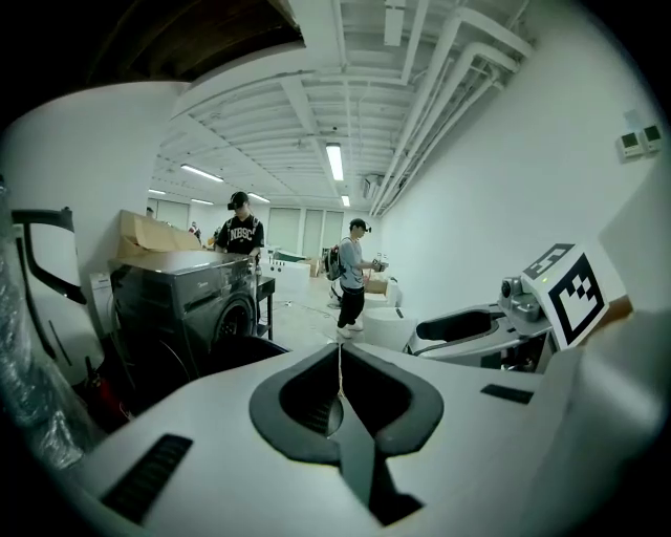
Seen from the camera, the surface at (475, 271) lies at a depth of 3.2 feet.
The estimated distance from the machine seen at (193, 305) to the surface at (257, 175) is 14.6 feet.
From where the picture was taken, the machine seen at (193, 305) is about 1.3 feet away.
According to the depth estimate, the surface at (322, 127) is 5.8 feet from the camera.
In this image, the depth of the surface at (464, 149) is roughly 3.4 feet.
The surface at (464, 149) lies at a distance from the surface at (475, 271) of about 3.8 feet.
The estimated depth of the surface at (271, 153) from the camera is 8.4 feet.
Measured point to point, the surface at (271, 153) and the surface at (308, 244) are 9.5 feet apart.
